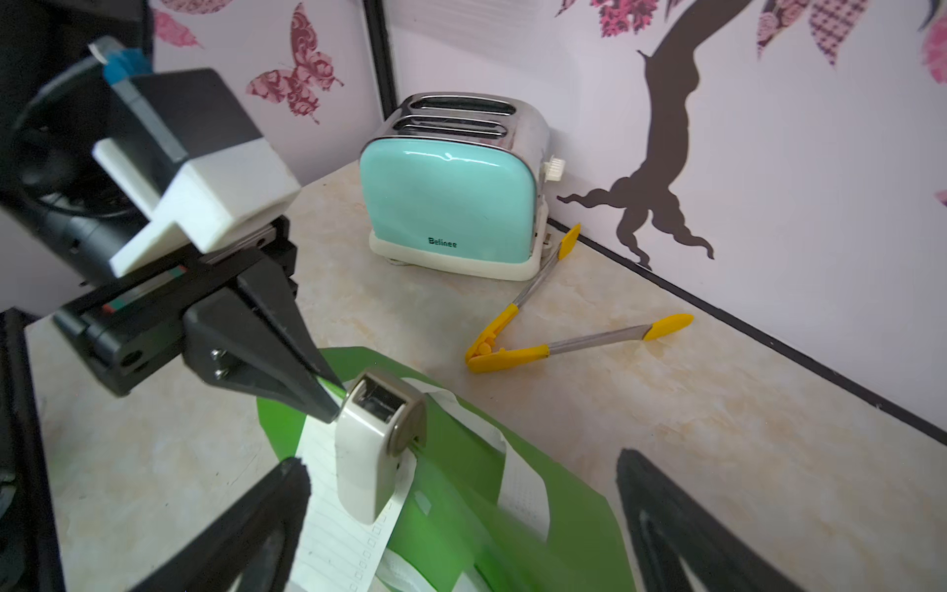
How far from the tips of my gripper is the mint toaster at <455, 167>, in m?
0.364
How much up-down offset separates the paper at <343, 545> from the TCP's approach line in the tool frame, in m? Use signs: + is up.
-0.127
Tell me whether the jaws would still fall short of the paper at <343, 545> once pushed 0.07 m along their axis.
no
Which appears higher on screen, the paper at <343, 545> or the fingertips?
the fingertips
